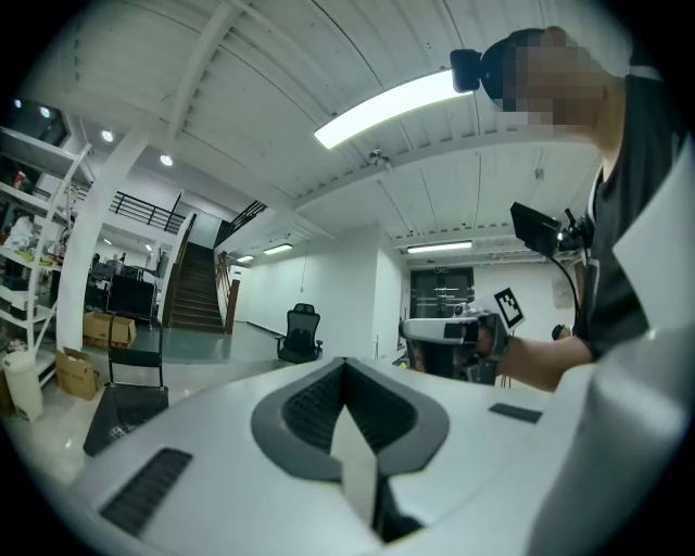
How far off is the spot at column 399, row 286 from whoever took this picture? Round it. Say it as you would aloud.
three hundred eighty-five centimetres
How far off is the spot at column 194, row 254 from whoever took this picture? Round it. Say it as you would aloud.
four hundred ninety-nine centimetres
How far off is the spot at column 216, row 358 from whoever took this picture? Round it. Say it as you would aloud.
one hundred seventy-seven centimetres
